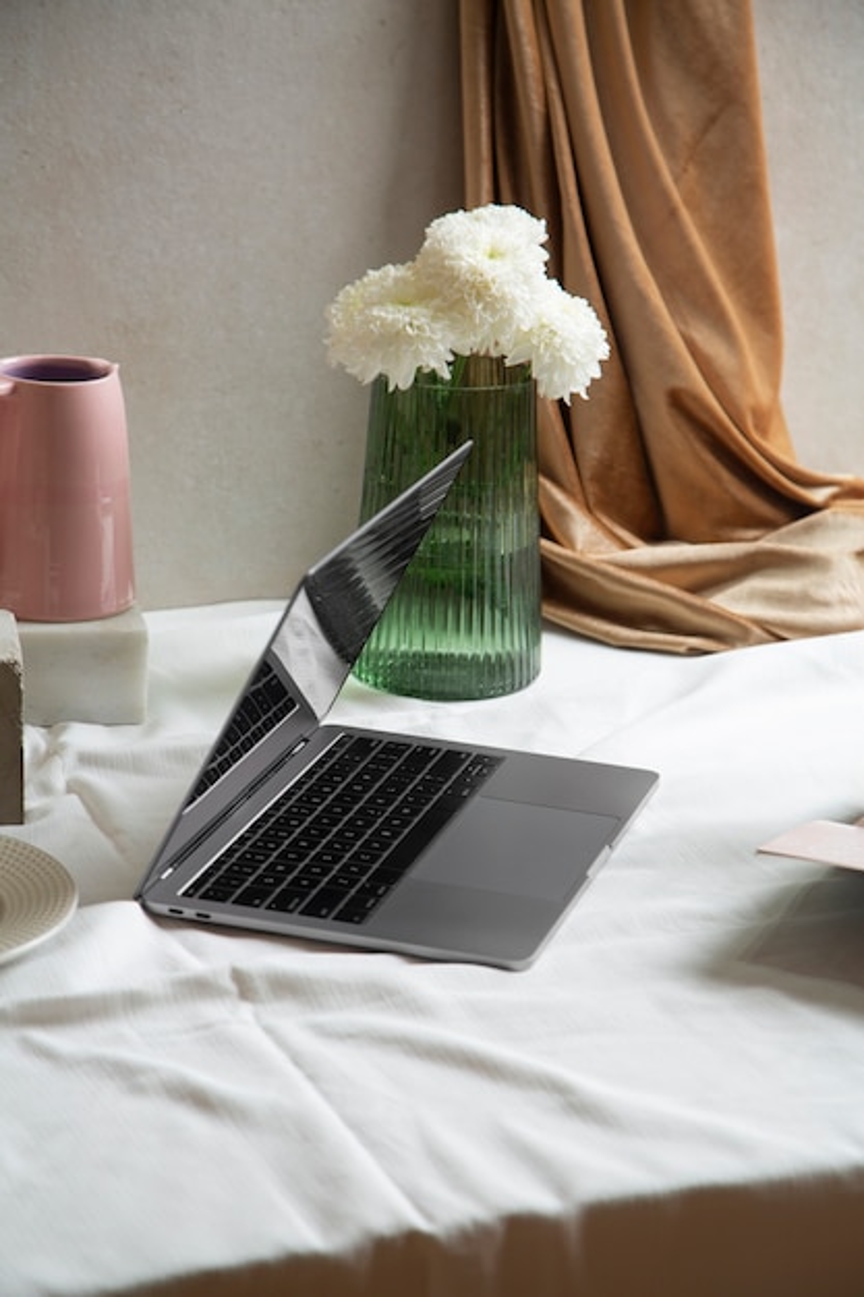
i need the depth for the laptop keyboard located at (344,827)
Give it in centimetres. 181
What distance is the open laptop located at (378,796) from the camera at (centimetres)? 187
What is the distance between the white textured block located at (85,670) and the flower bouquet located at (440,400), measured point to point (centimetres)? 34
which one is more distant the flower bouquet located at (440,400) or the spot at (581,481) spot at (581,481)
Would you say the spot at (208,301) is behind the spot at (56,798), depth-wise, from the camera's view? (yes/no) yes
